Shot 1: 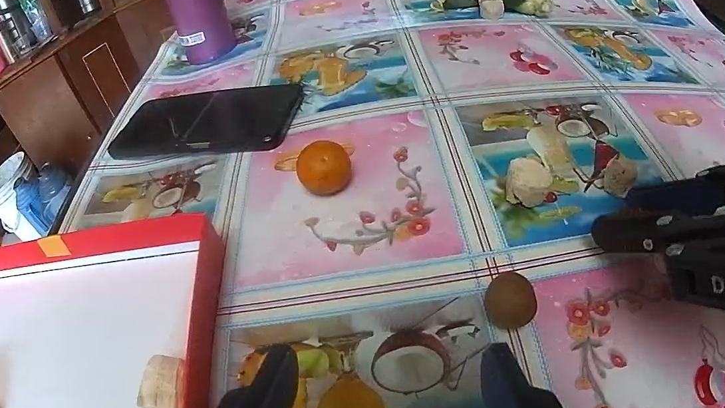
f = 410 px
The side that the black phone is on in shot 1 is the left.
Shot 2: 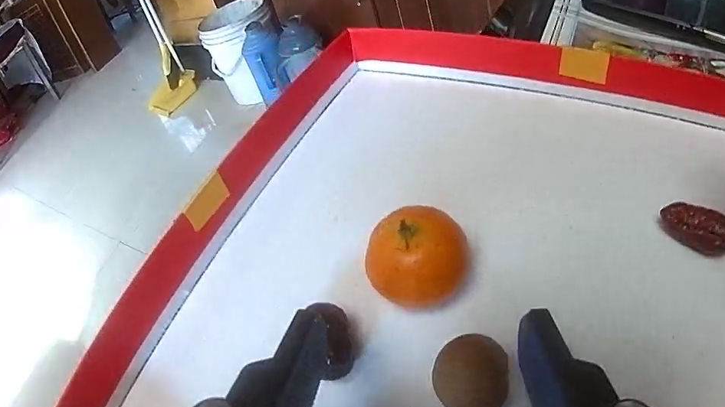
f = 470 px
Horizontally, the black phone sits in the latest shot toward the right.
